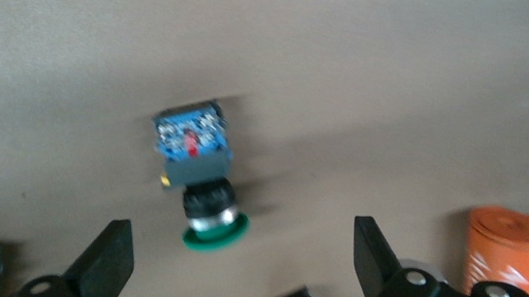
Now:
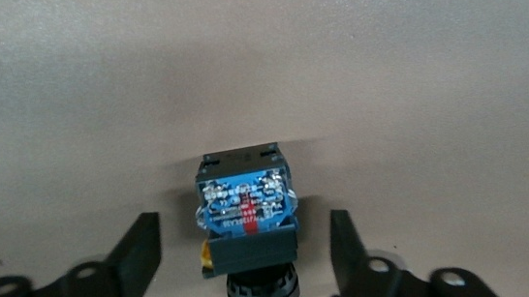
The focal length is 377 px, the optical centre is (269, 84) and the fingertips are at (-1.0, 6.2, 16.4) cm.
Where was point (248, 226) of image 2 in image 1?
[191, 152]
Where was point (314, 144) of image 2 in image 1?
[244, 98]
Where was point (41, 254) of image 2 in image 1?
[51, 186]
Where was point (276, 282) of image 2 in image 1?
[214, 191]
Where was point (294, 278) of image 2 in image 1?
[229, 190]
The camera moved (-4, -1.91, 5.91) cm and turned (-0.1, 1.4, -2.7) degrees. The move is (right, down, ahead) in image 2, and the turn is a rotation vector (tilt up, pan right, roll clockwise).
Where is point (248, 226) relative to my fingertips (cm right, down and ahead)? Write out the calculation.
Match in image 1: (191, 152)
Lens distortion: small
With the camera's turn undone = (191, 152) rotated by (0.1, -1.4, 2.7) degrees = (178, 148)
Disparity in y = 148 − 226 = -78 px
Pixels from centre = 148 − 84 = 64 px
Depth = (focal length × move down − pixels from centre × move ahead) ÷ disparity = (377 × (-1.91) − 64 × 5.91) ÷ (-78) = (-720.07 − 378.24) ÷ (-78) = -1098.31 ÷ (-78) = 14.1 cm
Right of the camera = (x − centre x) × depth ÷ focal length = (248 − 269) × 14.1 ÷ 377 = -0.8 cm
Down from the camera = (y − centre y) × depth ÷ focal length = (226 − 84) × 14.1 ÷ 377 = 5.3 cm
Offset = (right, down, depth) − fingertips = (-0.8, 5.3, 14.1) − (-1.0, 6.2, 16.4) = (0.2, -0.9, -2.3) cm
Between the fingers? maybe
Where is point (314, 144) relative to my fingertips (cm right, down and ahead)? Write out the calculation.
Match in image 1: (244, 98)
Lens distortion: small
With the camera's turn undone = (244, 98) rotated by (0.1, -1.4, 2.7) degrees = (234, 96)
Disparity in x = 234 − 314 = -80 px
Pixels from centre = 234 − 269 = -35 px
Depth = (focal length × move right − pixels from centre × move ahead) ÷ disparity = (377 × (-4) − (-35) × 5.91) ÷ (-80) = (-1508 − (-206.85)) ÷ (-80) = -1301.15 ÷ (-80) = 16.3 cm
Right of the camera = (x − centre x) × depth ÷ focal length = (314 − 269) × 16.3 ÷ 377 = 1.9 cm
Down from the camera = (y − centre y) × depth ÷ focal length = (144 − 84) × 16.3 ÷ 377 = 2.6 cm
Offset = (right, down, depth) − fingertips = (1.9, 2.6, 16.3) − (-1.0, 6.2, 16.4) = (2.9, -3.6, -0.1) cm
Between the fingers? no
